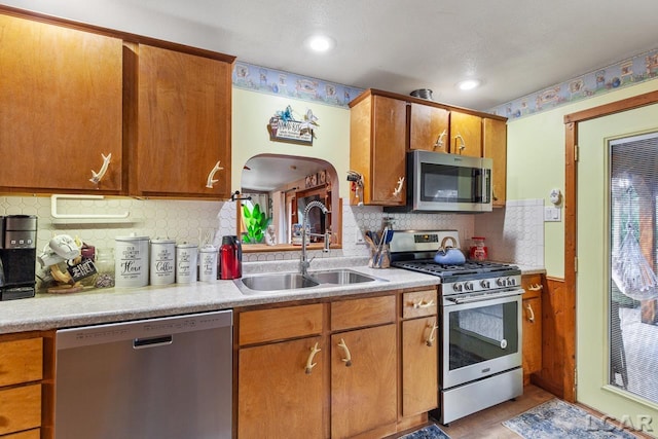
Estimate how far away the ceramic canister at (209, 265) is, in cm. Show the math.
Opposite edges: (208, 245), (207, 282)
True span across the line of sight ≈ 21.4 cm
Span in pixels = √((208 − 207)² + (282 − 245)²) = 37 px
Focal length ≈ 320 px
Distance = focal length × true span / span in pixels = 320 × 21.4 / 37 = 185.1 cm
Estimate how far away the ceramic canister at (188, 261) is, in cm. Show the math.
Opposite edges: (186, 243), (186, 283)
True span across the line of sight ≈ 22.9 cm
Span in pixels = 283 − 243 = 40 px
Distance = focal length × true span / span in pixels = 320 × 22.9 / 40 = 183.2 cm
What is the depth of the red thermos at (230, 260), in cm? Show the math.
Opposite edges: (230, 235), (230, 279)
True span across the line of sight ≈ 27.0 cm
Span in pixels = 279 − 235 = 44 px
Distance = focal length × true span / span in pixels = 320 × 27.0 / 44 = 196.4 cm
